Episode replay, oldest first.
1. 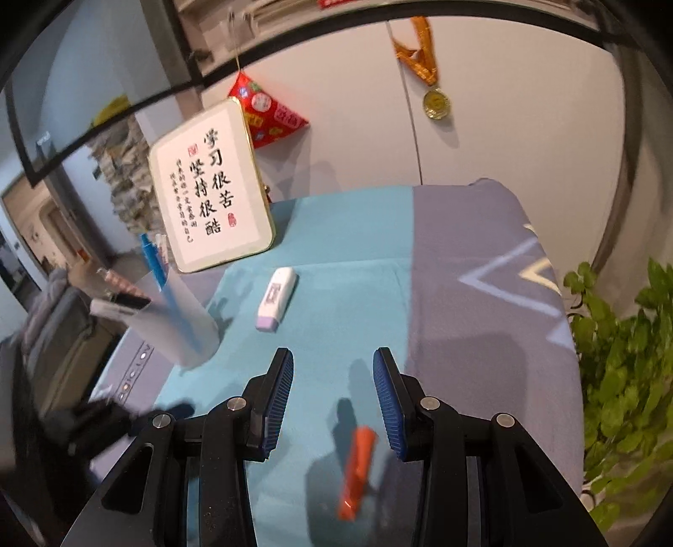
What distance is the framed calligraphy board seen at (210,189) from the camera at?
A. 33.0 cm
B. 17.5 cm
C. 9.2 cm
A
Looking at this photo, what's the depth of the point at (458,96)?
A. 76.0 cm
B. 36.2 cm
B
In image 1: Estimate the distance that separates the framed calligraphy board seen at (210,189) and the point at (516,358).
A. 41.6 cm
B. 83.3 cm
A
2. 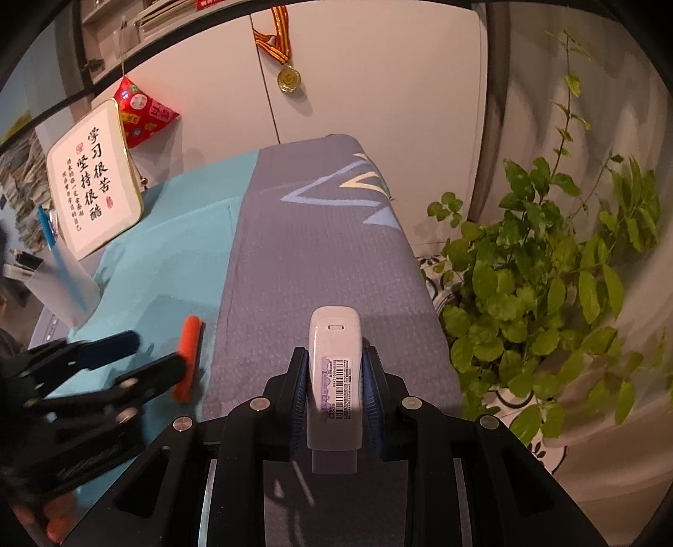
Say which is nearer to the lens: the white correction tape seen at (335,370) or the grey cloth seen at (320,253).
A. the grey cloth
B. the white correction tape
B
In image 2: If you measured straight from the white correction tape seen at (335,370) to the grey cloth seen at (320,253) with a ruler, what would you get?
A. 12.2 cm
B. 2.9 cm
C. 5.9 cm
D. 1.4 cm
A
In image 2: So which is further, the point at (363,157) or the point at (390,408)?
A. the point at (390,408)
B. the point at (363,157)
B
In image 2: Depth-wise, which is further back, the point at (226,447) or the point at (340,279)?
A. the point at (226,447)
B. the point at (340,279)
B
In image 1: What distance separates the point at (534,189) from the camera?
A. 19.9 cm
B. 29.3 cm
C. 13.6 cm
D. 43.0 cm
D
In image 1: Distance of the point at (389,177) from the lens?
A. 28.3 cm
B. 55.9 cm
B
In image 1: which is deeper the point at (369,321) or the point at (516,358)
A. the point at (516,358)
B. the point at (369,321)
B
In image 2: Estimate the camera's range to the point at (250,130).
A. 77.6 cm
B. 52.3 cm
B
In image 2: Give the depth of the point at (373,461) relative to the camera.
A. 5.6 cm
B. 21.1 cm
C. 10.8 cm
C
